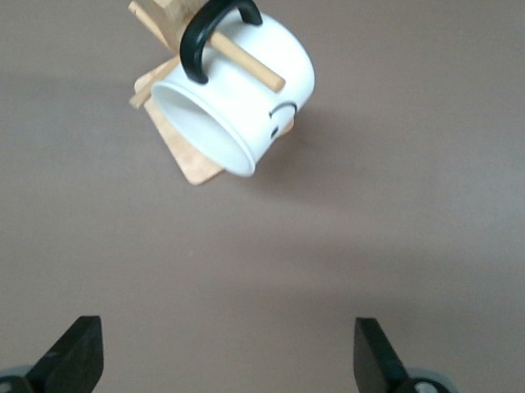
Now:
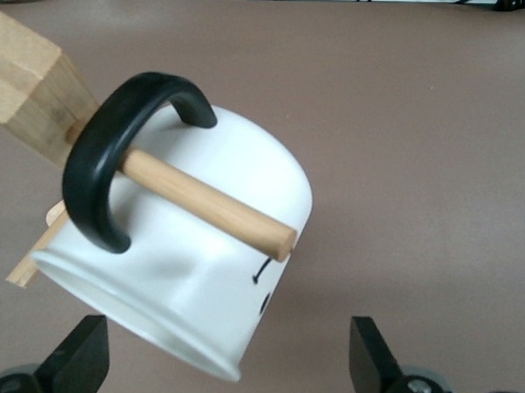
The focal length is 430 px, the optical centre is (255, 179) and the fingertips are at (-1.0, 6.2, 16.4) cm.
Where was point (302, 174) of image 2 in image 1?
[308, 63]
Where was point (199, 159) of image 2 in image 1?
[247, 42]
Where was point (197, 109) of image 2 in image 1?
[252, 14]
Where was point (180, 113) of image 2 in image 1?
[242, 15]
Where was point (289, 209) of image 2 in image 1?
[293, 85]
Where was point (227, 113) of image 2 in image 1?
[270, 18]
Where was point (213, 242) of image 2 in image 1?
[249, 87]
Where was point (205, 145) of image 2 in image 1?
[252, 35]
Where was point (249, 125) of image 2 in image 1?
[281, 27]
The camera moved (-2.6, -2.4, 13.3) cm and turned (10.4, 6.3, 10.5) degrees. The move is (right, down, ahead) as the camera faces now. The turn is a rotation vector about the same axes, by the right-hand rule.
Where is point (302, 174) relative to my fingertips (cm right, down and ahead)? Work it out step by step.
In image 1: (308, 63)
Lens distortion: small
With the camera's turn undone = (308, 63) rotated by (-10.4, -6.3, -10.5) degrees = (245, 141)
Parallax in x = 245 − 302 = -57 px
Pixels from centre = 245 − 255 = -10 px
Depth = (focal length × move right − pixels from centre × move ahead) / parallax = (430 × (-2.6) − (-10) × 13.3) / (-57) = (-1118 − (-133)) / (-57) = -985 / (-57) = 17.3 cm
Right of the camera = (x − centre x) × depth / focal length = (302 − 255) × 17.3 / 430 = 1.9 cm
Down from the camera = (y − centre y) × depth / focal length = (174 − 179) × 17.3 / 430 = -0.2 cm
Offset = (right, down, depth) − fingertips = (1.9, -0.2, 17.3) − (-1.0, 6.2, 16.4) = (2.9, -6.4, 0.9) cm
If I closed now, would that point be between the fingertips? no
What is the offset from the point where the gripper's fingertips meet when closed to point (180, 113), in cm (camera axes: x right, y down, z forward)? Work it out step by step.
In image 1: (242, 15)
Lens distortion: small
With the camera's turn undone = (242, 15) rotated by (-10.4, -6.3, -10.5) degrees = (175, 107)
Parallax in y = 107 − 113 = -6 px, too small to triangulate
Depth ≈ 14.9 cm
Right of the camera = (x − centre x) × depth / focal length = (180 − 255) × 14.9 / 430 = -2.6 cm
Down from the camera = (y − centre y) × depth / focal length = (113 − 179) × 14.9 / 430 = -2.3 cm
Offset = (right, down, depth) − fingertips = (-2.6, -2.3, 14.9) − (-1.0, 6.2, 16.4) = (-1.6, -8.5, -1.5) cm
If I closed now, would that point be between the fingertips? no
